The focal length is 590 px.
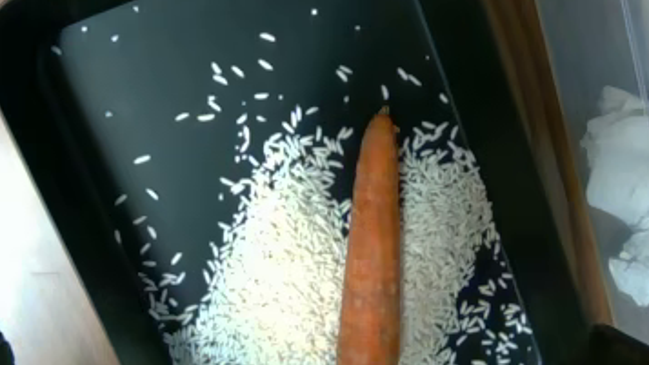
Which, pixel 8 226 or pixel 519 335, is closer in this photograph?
pixel 8 226

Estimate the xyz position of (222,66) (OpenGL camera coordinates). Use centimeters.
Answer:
(-4.5, 5.1, -25.6)

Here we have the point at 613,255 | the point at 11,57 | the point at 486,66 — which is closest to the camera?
the point at 11,57

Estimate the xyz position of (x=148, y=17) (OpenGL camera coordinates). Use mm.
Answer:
(-76, 71, -246)

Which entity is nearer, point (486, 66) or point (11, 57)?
point (11, 57)

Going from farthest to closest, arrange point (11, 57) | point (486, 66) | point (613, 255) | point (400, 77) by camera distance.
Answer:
point (613, 255)
point (400, 77)
point (486, 66)
point (11, 57)

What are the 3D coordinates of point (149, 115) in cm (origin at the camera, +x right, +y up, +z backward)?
(-7.7, 3.0, -25.3)

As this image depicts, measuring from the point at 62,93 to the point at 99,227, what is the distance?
0.060m

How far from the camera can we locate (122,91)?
0.819 feet

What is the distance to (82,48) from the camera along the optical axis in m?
0.243

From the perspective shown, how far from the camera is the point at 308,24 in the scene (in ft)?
0.854

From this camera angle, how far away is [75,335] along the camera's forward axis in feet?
0.873

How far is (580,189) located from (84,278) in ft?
0.770

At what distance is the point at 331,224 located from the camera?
0.275m

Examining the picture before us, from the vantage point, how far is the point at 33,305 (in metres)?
0.260

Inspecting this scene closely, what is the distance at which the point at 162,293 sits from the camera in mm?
267

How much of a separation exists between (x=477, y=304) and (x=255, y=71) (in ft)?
0.515

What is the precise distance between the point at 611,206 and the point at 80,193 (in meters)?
0.245

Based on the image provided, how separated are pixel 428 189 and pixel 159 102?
0.428 ft

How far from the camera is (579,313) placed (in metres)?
0.272

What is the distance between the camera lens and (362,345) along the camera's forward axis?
262 millimetres

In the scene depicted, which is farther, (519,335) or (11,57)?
(519,335)

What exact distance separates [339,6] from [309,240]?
0.107 m
